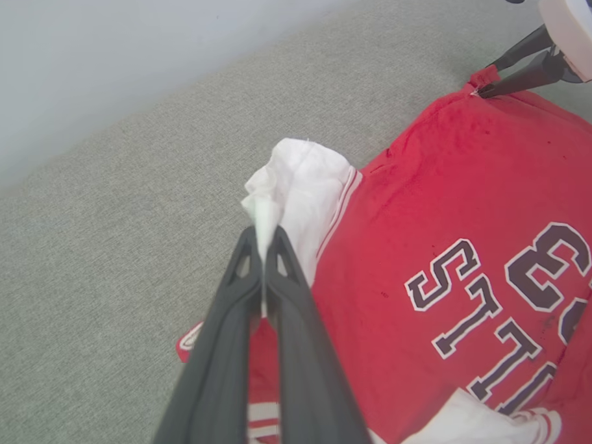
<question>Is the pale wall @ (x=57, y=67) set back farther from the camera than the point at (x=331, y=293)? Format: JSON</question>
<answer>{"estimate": true}</answer>
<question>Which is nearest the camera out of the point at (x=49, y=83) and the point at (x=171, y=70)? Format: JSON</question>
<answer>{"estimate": "point at (x=49, y=83)"}</answer>
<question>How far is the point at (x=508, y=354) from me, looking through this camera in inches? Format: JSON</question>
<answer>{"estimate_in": 8.7}</answer>
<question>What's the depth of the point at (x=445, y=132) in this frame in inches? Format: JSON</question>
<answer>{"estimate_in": 11.9}</answer>
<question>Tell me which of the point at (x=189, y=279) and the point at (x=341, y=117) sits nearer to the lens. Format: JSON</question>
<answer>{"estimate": "point at (x=189, y=279)"}</answer>
